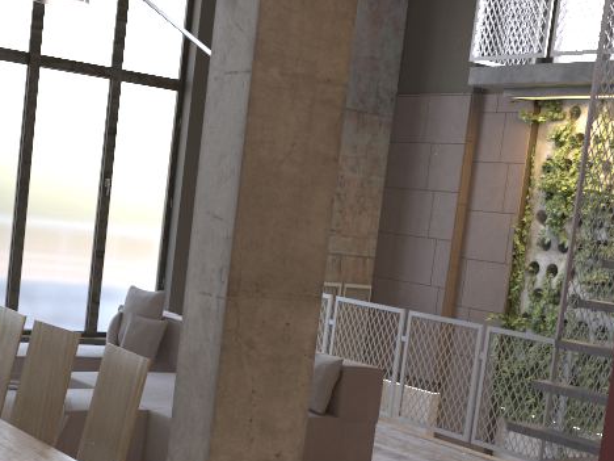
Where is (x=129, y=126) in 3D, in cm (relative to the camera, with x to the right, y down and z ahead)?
(-197, -114, 1277)

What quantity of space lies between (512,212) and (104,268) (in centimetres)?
443

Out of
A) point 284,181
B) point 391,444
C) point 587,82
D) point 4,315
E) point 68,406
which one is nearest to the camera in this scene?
point 4,315

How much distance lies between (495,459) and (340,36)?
15.6 ft

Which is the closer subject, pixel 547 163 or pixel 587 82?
pixel 587 82

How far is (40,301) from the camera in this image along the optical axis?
1225 centimetres

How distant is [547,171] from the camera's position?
1173cm

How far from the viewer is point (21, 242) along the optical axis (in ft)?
39.4

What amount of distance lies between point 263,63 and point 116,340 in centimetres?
464

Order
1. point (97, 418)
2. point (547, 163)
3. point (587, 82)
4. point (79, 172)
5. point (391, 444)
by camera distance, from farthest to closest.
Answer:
point (79, 172), point (547, 163), point (587, 82), point (391, 444), point (97, 418)

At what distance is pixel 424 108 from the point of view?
12.7 m

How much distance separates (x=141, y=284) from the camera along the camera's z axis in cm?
1301

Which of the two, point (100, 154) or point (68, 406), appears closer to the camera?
point (68, 406)

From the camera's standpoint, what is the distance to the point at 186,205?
13.1m

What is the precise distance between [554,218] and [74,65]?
17.0ft

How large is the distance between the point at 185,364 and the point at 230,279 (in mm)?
493

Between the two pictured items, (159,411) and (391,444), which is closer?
(159,411)

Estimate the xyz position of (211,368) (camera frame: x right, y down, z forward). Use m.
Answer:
(-0.41, 0.60, 4.95)

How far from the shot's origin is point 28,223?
12.1 meters

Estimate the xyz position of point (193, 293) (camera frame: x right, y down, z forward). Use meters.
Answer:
(-0.51, 0.28, 5.12)

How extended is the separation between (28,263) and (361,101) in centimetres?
402

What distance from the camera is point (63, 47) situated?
1222cm

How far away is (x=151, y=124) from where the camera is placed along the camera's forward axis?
1294cm
